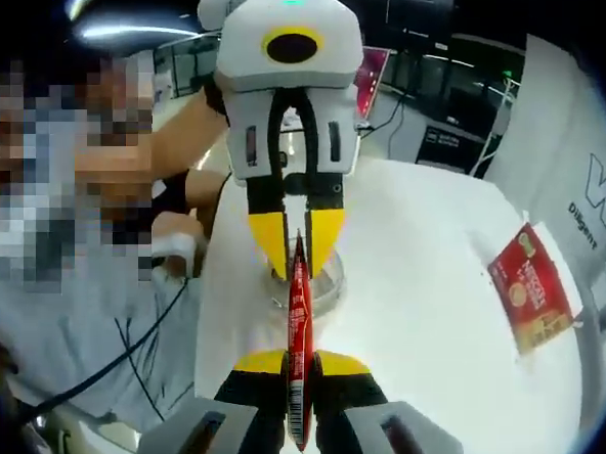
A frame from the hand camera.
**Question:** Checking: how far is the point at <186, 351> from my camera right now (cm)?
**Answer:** 30.5

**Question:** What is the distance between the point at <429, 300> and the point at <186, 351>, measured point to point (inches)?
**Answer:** 17.8

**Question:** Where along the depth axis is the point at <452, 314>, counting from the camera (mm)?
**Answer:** 303

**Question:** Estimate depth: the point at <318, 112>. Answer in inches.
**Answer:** 4.6

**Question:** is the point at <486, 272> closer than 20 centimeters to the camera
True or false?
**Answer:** false

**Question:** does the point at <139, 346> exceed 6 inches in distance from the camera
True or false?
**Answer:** true

